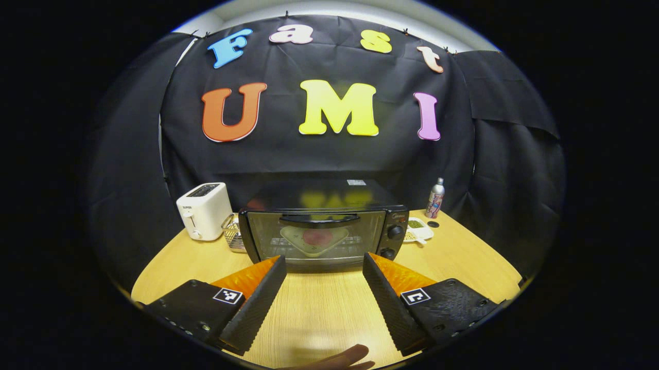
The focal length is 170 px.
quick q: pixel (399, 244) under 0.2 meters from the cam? No
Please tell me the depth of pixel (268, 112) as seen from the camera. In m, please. 0.542 meters
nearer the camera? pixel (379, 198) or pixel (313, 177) Pixel (379, 198)
